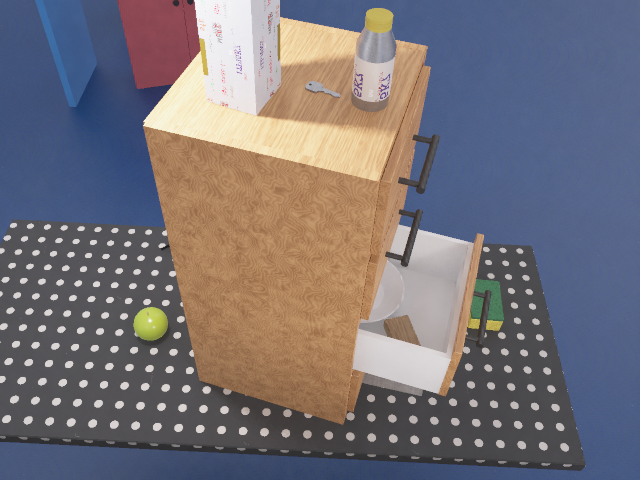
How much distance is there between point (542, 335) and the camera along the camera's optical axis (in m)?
1.266

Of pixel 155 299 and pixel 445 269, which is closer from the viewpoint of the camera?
pixel 445 269

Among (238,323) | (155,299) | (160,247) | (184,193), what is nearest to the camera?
(184,193)

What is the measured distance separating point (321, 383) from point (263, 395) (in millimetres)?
150

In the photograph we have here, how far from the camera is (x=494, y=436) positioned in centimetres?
112.1

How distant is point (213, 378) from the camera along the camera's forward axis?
1.148 m

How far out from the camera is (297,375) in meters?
1.043

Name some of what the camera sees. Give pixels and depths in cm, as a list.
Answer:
- bottle [374, 62]: 70.5 cm
- key [319, 88]: 77.9 cm

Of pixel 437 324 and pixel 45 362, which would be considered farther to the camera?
pixel 45 362

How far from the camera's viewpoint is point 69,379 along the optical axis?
1165 millimetres

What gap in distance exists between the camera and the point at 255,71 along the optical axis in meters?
0.700

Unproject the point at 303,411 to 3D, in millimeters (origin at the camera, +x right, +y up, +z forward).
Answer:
(-30, -310, 1134)

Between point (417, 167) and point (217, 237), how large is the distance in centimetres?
190.3

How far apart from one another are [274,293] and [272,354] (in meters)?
0.169

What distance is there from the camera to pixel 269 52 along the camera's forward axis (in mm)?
720

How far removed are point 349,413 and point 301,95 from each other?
61.9cm

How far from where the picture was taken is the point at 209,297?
3.117 feet

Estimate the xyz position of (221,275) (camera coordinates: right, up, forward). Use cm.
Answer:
(-14.1, -5.1, 89.7)
